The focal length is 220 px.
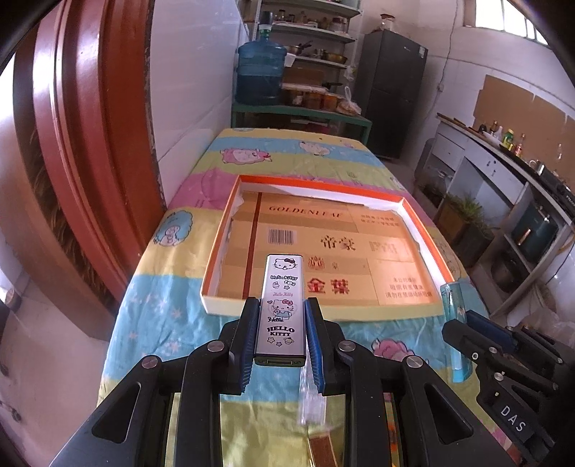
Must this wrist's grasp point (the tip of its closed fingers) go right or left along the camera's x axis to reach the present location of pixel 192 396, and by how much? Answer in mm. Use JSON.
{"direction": "left", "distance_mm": 25}

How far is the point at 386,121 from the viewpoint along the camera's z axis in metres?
1.870

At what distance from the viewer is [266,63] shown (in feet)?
2.853

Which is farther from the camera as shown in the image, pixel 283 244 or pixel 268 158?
pixel 268 158

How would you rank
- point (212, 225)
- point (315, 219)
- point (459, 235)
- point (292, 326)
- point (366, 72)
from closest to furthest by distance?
1. point (292, 326)
2. point (212, 225)
3. point (315, 219)
4. point (459, 235)
5. point (366, 72)

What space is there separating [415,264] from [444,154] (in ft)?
4.733

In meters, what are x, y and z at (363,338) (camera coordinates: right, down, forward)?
(0.080, 0.092, 0.198)

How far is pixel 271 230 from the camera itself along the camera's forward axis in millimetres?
291

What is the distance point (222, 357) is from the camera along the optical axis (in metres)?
0.071

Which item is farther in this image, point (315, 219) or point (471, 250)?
point (471, 250)

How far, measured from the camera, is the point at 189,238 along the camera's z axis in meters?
0.270

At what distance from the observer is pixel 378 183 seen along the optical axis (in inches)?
18.31

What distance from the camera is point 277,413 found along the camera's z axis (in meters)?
0.143

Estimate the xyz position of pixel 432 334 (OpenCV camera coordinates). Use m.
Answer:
(0.176, 0.104, 0.203)

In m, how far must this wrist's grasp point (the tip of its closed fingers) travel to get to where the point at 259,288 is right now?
0.103

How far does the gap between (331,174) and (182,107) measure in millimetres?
336

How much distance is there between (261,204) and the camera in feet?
1.104

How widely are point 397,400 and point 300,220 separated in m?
0.277

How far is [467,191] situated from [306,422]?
1708 millimetres

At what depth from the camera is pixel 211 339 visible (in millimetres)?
183

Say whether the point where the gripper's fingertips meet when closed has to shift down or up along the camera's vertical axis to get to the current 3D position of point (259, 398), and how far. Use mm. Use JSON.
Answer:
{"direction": "down", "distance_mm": 91}

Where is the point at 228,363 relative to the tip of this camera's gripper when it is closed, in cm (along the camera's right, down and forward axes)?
(-1.9, 0.7, -6.0)

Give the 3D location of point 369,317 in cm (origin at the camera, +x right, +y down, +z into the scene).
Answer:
(8.8, 7.2, 20.6)

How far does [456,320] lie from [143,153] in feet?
1.210

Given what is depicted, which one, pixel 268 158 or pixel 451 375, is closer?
pixel 451 375

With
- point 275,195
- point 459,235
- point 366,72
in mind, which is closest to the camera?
point 275,195

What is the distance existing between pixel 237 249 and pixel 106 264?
224 mm
